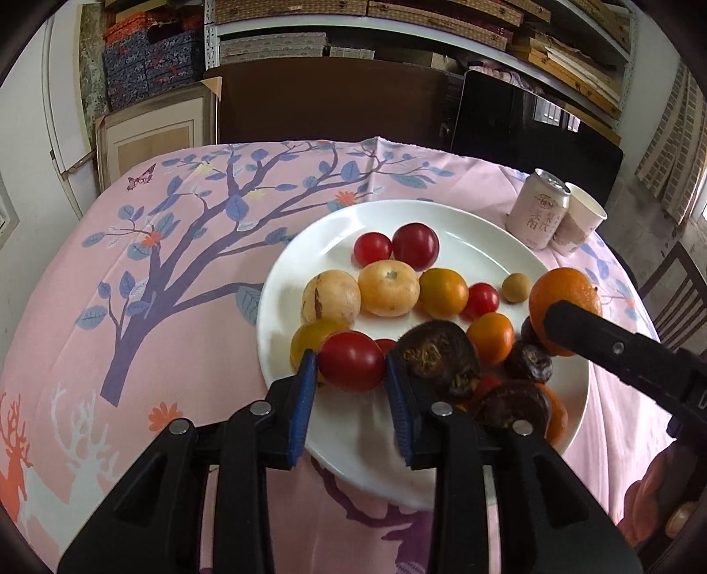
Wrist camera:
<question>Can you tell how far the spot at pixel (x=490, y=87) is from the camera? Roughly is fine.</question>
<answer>Around 25 in</answer>
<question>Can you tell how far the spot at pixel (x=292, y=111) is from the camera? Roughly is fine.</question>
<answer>Around 32 in</answer>
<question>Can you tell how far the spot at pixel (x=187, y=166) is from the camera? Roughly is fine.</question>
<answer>Around 13 in</answer>
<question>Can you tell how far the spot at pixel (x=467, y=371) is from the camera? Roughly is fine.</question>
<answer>Around 5 in</answer>
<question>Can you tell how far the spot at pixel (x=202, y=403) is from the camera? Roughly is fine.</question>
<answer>Around 6 in</answer>
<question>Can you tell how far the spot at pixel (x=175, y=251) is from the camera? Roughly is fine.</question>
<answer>Around 9 in</answer>
